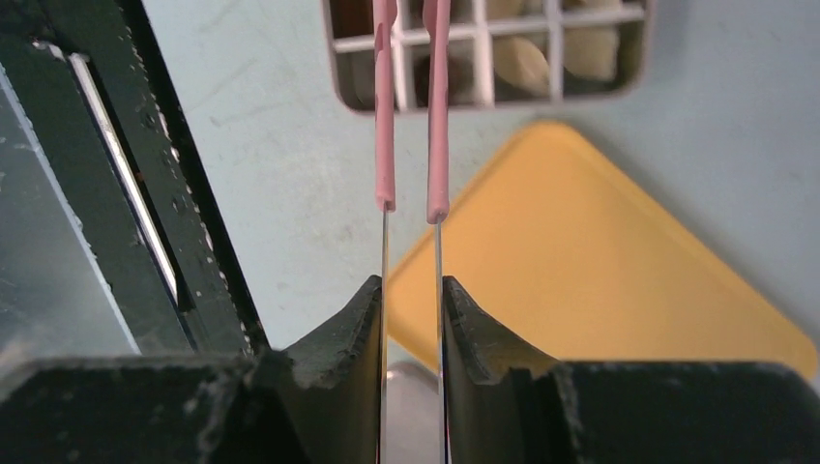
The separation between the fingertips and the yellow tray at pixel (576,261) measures 22 cm.
